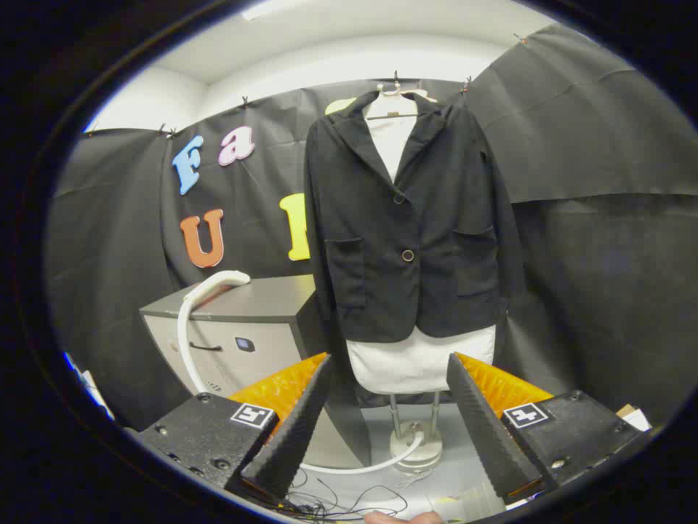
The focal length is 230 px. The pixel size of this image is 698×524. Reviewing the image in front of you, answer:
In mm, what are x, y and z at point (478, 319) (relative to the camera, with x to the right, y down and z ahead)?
(274, 146, 438)

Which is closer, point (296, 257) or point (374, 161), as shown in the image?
point (374, 161)

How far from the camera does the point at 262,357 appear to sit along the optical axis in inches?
17.42

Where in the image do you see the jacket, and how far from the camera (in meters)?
[410, 217], 0.454 meters

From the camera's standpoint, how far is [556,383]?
1.647ft

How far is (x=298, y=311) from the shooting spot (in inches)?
17.05

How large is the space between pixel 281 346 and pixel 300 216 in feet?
2.223

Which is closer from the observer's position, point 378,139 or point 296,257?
point 378,139

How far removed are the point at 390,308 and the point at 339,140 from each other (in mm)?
441

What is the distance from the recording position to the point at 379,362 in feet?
1.603

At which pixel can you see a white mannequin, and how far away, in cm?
(420, 359), 46.8 cm

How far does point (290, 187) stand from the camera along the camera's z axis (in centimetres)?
96.2

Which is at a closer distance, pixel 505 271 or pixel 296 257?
pixel 505 271

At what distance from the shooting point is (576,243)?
417 mm

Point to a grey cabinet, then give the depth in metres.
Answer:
(243, 328), 0.426 metres

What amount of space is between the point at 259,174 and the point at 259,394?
107.4 centimetres

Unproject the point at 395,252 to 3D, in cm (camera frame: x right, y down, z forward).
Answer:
(9.2, -2.1, 46.4)

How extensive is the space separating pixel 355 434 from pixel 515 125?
4.862 ft

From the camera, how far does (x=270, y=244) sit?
101.5 centimetres

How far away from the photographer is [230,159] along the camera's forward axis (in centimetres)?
92.9

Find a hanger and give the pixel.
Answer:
(395, 98)
